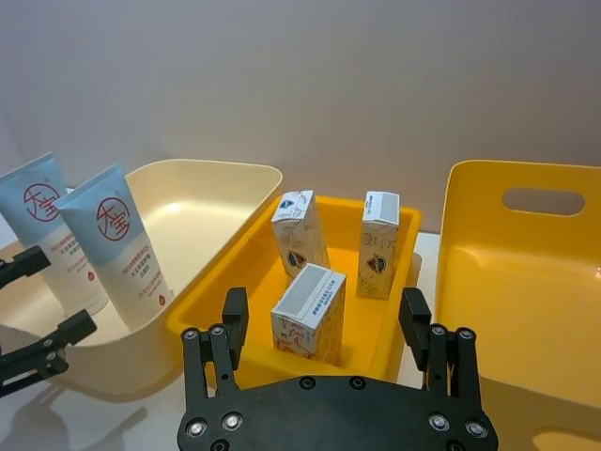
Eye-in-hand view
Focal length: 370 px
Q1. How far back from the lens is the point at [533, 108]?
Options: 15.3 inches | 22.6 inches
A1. 15.3 inches

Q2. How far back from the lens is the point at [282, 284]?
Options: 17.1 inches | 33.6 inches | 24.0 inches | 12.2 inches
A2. 17.1 inches

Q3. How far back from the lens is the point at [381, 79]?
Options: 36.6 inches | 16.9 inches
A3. 16.9 inches

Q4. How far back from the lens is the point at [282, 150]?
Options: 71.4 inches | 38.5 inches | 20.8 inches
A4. 20.8 inches

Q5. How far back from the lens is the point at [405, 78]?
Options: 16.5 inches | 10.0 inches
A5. 16.5 inches

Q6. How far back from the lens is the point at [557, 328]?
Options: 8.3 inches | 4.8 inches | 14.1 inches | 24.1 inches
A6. 14.1 inches

